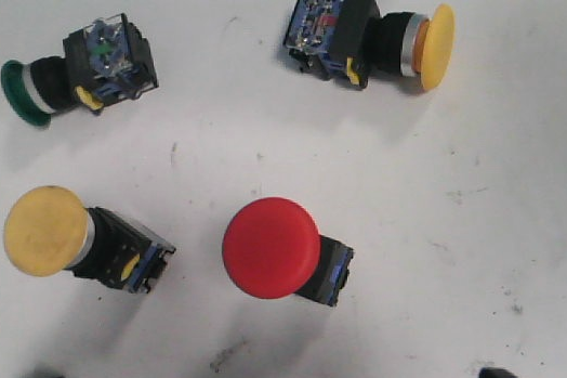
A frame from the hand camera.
The estimated width of the red button located at (271, 248) is 3.6 cm.
In reality, the yellow button located at (44, 233) is 3.5 cm wide.
In camera coordinates, the yellow button located at (44, 233) has a depth of 21.7 cm.
